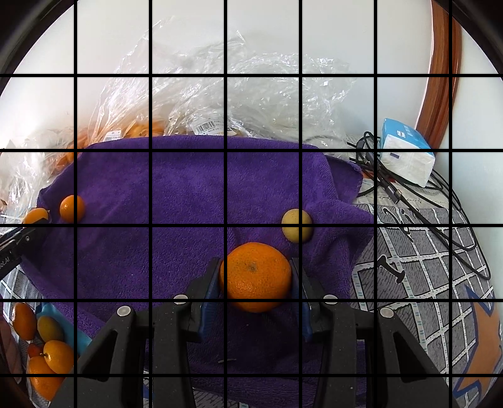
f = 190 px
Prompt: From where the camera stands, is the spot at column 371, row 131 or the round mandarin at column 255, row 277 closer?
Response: The round mandarin at column 255, row 277 is nearer.

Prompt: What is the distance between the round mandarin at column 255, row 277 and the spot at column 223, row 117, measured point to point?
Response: They're about 20.2 cm apart.

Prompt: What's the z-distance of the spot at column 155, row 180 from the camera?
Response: 19.2 cm.

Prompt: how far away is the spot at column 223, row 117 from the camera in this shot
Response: Its depth is about 21.9 cm.

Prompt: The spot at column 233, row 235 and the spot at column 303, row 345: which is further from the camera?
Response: The spot at column 233, row 235 is farther.

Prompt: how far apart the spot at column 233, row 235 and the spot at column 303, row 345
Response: It comes to 9.3 cm.

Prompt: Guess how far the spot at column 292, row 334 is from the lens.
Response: Close to 9.8 cm.

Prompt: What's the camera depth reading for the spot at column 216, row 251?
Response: Estimated at 13.6 cm.

